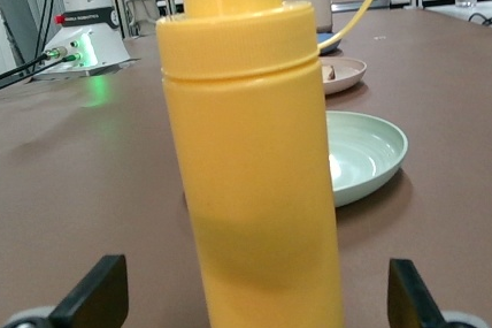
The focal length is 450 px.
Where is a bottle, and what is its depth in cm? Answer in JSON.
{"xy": [244, 91], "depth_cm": 14.7}
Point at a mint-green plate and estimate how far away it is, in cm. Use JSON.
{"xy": [369, 149], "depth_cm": 41.8}
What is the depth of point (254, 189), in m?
0.159
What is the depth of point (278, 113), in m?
0.152
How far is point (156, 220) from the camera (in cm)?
35.4
